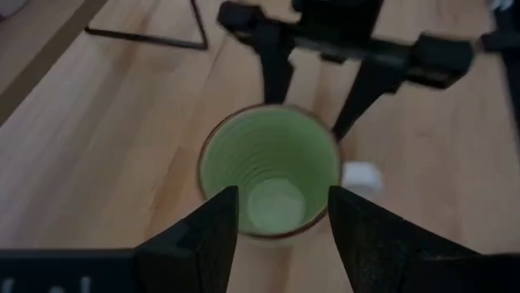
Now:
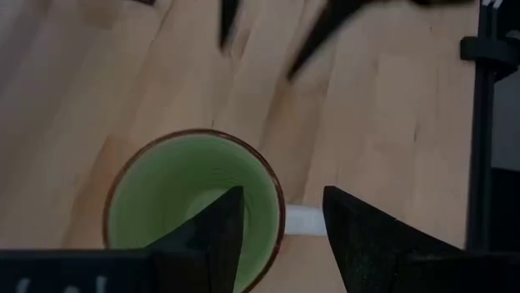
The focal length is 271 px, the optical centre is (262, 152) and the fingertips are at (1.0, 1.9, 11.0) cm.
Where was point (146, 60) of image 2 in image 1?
[202, 91]
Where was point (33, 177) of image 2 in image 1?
[120, 183]
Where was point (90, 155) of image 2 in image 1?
[164, 164]
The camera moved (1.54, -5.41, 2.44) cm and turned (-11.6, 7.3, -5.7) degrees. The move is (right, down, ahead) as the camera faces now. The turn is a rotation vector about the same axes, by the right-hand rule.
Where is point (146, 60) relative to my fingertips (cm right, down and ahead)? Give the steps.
In image 1: (202, 91)
Lens distortion: small
Corrected for the turn = (202, 91) rotated by (11.6, -7.3, 5.7) degrees = (169, 18)
Parallax in y = 18 - 60 = -42 px
Pixels from centre = 18 - 152 = -134 px
Depth = (focal length × move down - pixels from centre × move ahead) / parallax = (271 × (-5.41) - (-134) × 2.44) / (-42) = (-1466.11 - (-326.96)) / (-42) = -1139.15 / (-42) = 27.1 cm
Right of the camera ≈ -11.8 cm
Down from the camera ≈ -9.3 cm
From the fingertips = (right, down, depth) - fingertips = (-11.8, -9.3, 27.1) - (1.0, 1.9, 11.0) = (-12.8, -11.2, 16.1) cm
If I closed now, would that point be between the fingertips? no
